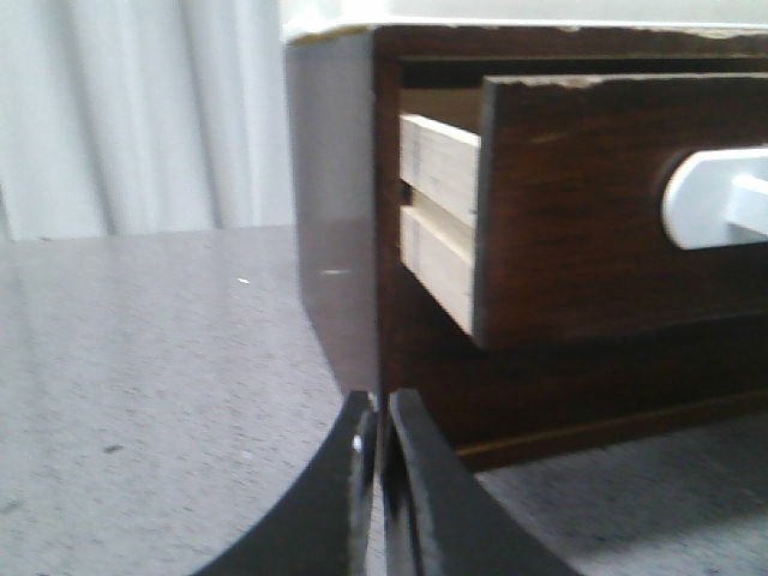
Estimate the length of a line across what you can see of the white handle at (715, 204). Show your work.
Physical size ≈ 2.9 cm
Edges: (712, 150), (718, 246)
Size in pixels = sqrt((718 - 712)^2 + (246 - 150)^2) = 96 px
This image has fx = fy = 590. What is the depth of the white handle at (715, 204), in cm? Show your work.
Distance from the camera = focal length * physical size / size in pixels = 590 * 2.9 / 96 = 17.8 cm
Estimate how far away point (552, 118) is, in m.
0.156
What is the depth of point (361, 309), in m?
0.289
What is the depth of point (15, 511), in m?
0.276
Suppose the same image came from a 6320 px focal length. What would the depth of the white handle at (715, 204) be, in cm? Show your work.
Distance from the camera = focal length * physical size / size in pixels = 6320 * 2.9 / 96 = 190.9 cm
